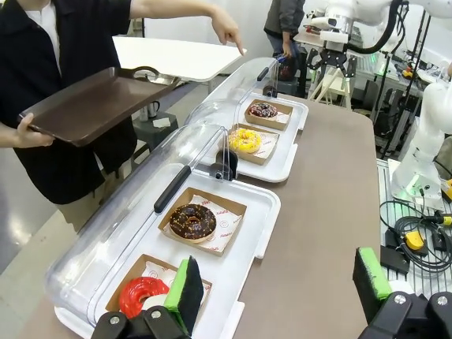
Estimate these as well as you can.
<question>will need to grip the chocolate donut @ (192, 221), how wide is it
A) 9 centimetres
B) 17 centimetres
C) 31 centimetres
D) 57 centimetres</question>
<answer>A</answer>
<question>closest to cam between the red-glazed donut @ (143, 288) and the chocolate donut @ (192, 221)?
A) the chocolate donut
B) the red-glazed donut</question>
<answer>B</answer>
